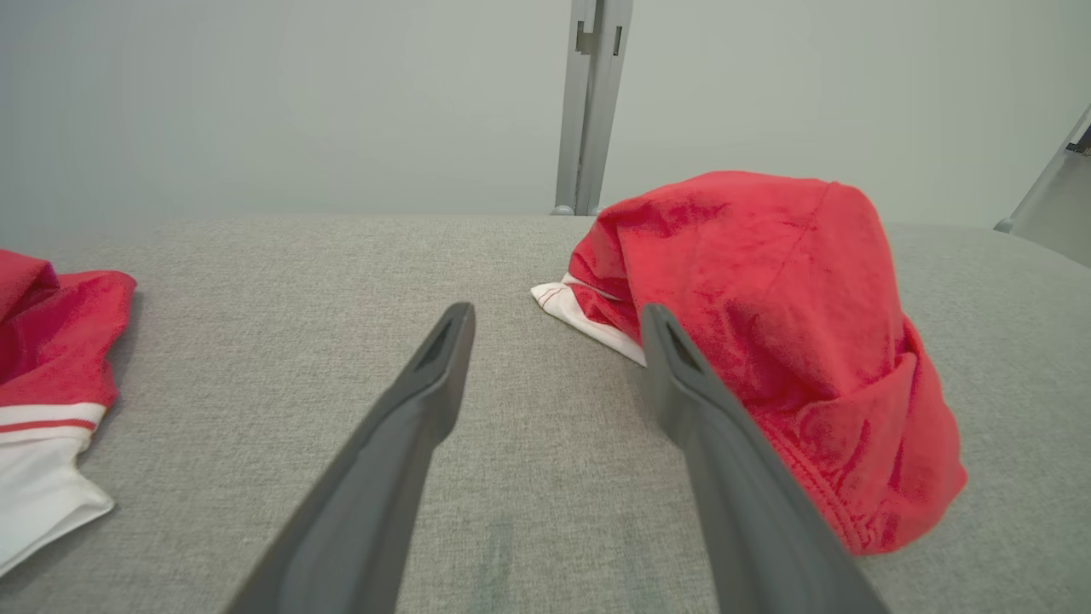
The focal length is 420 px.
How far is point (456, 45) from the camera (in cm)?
51.6
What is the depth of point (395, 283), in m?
0.265
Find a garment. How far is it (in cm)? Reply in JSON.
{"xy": [747, 248], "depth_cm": 15.4}
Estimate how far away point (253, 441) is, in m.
0.172
